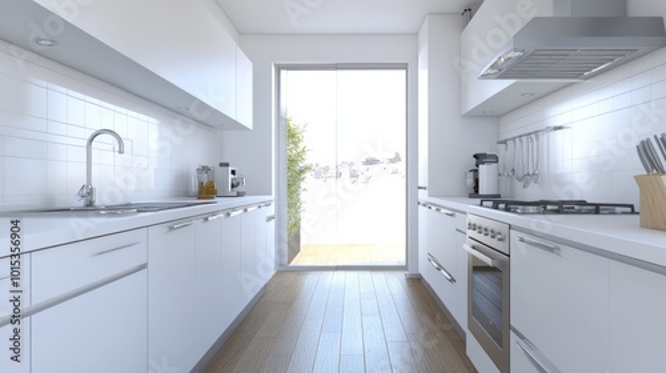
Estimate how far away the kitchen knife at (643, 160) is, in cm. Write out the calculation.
Edge pixels: (637, 144), (650, 173)
True size parallel to the image plane ~ 9.6 cm
Size in pixels = sqrt((650 - 637)**2 + (173 - 144)**2) = 32 px
Focal length ~ 460 px
Distance = focal length * true size / size in pixels = 460 * 9.6 / 32 = 138.0 cm
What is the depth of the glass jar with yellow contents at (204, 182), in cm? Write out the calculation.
Edge pixels: (205, 165), (205, 199)
True size parallel to the image plane ~ 25.7 cm
Size in pixels = 199 - 165 = 34 px
Distance = focal length * true size / size in pixels = 460 * 25.7 / 34 = 347.7 cm
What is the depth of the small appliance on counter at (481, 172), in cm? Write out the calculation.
Edge pixels: (483, 152), (483, 197)
True size parallel to the image plane ~ 36.5 cm
Size in pixels = 197 - 152 = 45 px
Distance = focal length * true size / size in pixels = 460 * 36.5 / 45 = 373.1 cm
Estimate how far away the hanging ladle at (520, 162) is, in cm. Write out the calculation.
Edge pixels: (522, 137), (519, 181)
True size parallel to the image plane ~ 33.1 cm
Size in pixels = sqrt((522 - 519)**2 + (181 - 137)**2) = 44 px
Distance = focal length * true size / size in pixels = 460 * 33.1 / 44 = 346.0 cm
